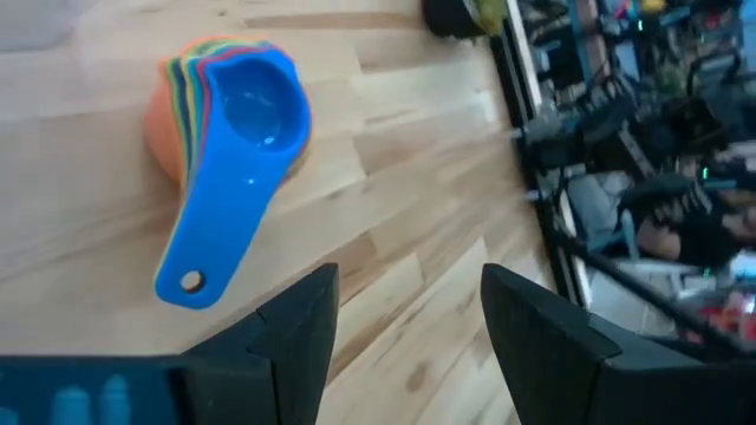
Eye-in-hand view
Question: Lateral offset, tool tip to the potted plant at pixel 453,25? Use a full sentence.
Answer: Compared with the fingertips, the potted plant at pixel 453,25 sits off to the side by 2.9 inches to the right.

Question: gripper pushed 20 inches where it points... still short of the potted plant at pixel 453,25?
Answer: no

